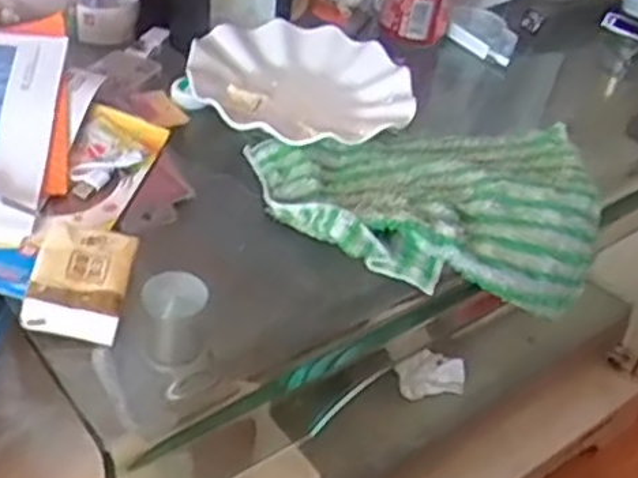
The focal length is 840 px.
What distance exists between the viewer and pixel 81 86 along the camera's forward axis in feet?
2.026

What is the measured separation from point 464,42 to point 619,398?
49.1cm

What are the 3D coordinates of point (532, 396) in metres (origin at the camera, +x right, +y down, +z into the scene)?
(0.250, 0.186, 1.016)

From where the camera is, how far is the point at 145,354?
542 mm

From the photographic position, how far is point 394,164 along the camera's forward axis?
638 mm

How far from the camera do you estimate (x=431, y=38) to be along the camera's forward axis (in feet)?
2.688

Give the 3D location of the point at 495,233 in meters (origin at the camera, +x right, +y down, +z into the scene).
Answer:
(0.121, -0.004, 0.588)

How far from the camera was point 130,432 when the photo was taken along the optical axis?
539 mm

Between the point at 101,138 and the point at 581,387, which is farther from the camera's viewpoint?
the point at 581,387

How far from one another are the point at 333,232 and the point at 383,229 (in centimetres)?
3.4

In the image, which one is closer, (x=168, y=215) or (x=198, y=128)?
(x=168, y=215)

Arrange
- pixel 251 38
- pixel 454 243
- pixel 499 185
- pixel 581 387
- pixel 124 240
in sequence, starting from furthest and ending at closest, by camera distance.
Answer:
pixel 581 387, pixel 251 38, pixel 499 185, pixel 454 243, pixel 124 240

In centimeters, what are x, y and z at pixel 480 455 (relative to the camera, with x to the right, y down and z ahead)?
(18.0, 24.3, 96.6)

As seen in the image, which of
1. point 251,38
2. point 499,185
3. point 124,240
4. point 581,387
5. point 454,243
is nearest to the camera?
point 124,240

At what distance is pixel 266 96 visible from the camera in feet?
2.278

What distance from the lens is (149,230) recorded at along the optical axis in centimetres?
56.6

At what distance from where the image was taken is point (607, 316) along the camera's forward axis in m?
1.031

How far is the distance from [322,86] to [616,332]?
53.6 cm

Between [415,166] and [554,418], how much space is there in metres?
0.520

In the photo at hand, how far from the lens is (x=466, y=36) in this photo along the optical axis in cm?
81.7

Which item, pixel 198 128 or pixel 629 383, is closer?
pixel 198 128

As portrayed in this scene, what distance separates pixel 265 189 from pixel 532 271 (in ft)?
0.647

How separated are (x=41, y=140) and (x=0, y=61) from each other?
78 millimetres
